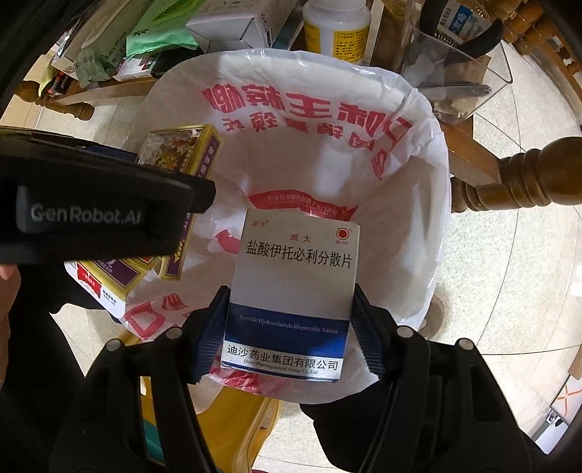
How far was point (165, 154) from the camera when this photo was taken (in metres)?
0.111

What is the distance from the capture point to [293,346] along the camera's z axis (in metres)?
0.096

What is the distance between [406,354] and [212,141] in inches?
5.38

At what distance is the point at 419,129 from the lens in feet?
0.370

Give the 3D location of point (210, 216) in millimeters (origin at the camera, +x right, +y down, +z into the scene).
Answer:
(-100, -21, 265)

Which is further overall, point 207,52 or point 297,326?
point 207,52

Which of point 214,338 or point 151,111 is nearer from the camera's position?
point 214,338

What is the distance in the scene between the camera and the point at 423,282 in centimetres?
10.5

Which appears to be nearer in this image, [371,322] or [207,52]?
[371,322]

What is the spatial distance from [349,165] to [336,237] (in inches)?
5.45

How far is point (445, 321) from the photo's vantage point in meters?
0.329

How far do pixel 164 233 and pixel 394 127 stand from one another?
15.3cm

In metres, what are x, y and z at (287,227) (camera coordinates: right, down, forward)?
(-0.002, -0.003, 0.113)

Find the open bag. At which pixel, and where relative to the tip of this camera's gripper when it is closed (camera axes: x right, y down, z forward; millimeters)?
(309, 108), offset (13, -134, 26)

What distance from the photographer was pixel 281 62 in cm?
11.6

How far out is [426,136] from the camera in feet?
0.360

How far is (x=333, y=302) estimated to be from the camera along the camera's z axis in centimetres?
10.2

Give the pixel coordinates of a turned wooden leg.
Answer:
[527, 178]

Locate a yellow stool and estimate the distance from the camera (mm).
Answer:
[232,418], 186 mm

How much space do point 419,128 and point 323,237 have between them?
93 millimetres
